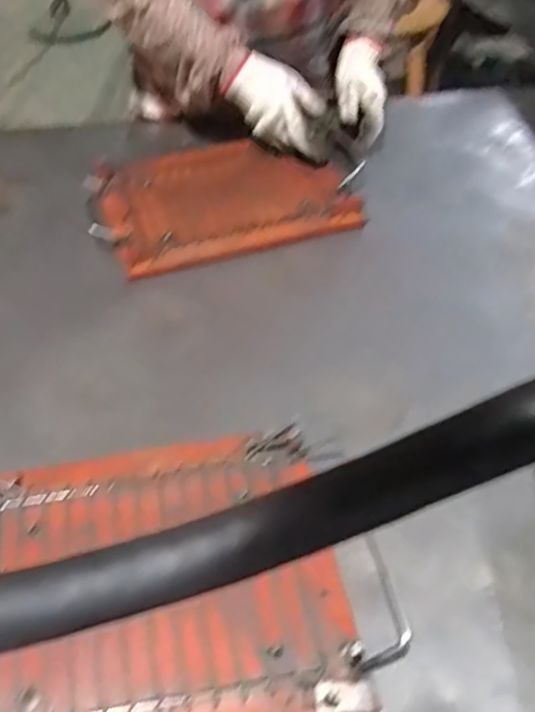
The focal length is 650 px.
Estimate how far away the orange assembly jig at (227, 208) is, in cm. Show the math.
Edge pixels: (91, 229), (342, 174)
Real span ≈ 34.1 cm
Span in the image = √((342 - 91)² + (229 - 174)²) = 257 px
Distance from the camera = focal length · real span / span in the image = 650 · 34.1 / 257 = 86.2 cm
